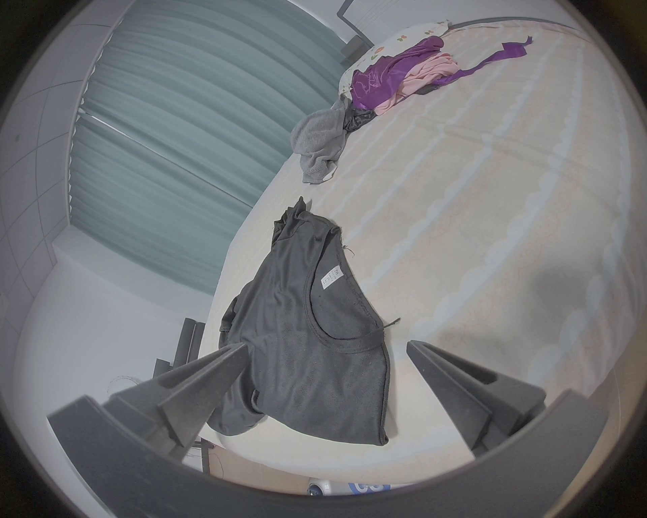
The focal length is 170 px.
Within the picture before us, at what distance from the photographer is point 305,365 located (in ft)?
0.614

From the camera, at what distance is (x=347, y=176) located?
32.0 centimetres

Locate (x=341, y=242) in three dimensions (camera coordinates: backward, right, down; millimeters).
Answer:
(-250, 26, -23)

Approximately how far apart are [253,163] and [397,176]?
153.9cm

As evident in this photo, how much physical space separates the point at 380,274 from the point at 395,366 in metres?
0.089

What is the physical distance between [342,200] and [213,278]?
2442mm

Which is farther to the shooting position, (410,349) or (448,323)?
(448,323)

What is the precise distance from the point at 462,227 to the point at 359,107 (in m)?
0.440

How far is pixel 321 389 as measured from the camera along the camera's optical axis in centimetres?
15.5

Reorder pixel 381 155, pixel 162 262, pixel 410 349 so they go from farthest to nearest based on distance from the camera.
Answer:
pixel 162 262
pixel 381 155
pixel 410 349

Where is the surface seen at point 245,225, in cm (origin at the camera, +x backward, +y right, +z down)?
(-116.6, -55.0, -24.3)

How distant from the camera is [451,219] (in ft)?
0.451

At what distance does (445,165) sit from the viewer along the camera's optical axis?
16.0 centimetres

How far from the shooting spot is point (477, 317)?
0.094 metres

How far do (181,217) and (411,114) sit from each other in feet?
6.861

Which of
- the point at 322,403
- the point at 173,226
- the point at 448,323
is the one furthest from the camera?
the point at 173,226

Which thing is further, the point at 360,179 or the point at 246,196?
the point at 246,196

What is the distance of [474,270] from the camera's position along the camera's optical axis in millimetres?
107

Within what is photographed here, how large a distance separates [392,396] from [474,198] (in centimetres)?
18.5

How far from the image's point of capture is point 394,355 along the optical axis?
0.422 ft

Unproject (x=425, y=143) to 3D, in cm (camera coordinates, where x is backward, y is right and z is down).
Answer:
(-19.5, 14.4, -16.2)

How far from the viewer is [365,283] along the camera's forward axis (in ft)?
0.618

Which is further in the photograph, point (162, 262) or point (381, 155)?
point (162, 262)
